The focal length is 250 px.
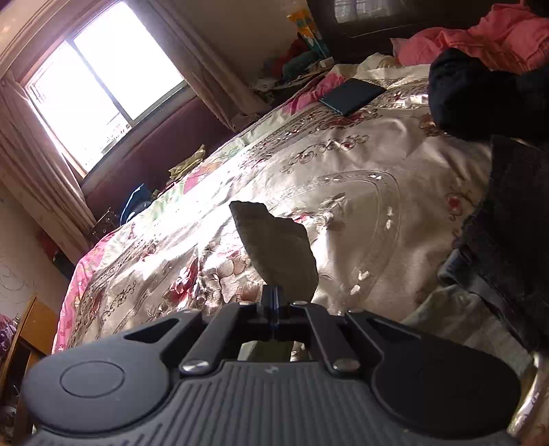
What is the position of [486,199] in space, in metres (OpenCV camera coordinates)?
(0.237, -0.035, 0.208)

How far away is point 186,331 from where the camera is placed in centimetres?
7.5

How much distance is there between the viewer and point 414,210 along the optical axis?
312 mm

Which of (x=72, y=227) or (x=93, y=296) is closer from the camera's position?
(x=93, y=296)

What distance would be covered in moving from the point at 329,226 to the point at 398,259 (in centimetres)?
11.8

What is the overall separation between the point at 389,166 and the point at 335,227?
0.514 ft

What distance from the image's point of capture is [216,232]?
57.9 centimetres

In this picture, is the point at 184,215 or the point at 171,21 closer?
the point at 184,215

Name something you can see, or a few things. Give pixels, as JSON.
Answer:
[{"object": "dark garment", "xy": [480, 100]}]

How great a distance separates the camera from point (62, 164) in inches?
64.85

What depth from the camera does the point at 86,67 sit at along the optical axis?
154.0 cm

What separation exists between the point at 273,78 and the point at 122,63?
1.428m

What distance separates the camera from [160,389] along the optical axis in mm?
46

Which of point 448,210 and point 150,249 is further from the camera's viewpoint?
point 150,249

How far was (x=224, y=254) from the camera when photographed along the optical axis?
493mm

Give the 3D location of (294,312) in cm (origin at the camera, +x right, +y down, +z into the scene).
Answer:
(0.9, 3.1, 9.6)

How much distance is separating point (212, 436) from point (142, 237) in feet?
3.177

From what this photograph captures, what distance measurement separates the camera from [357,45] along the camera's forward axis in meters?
0.900
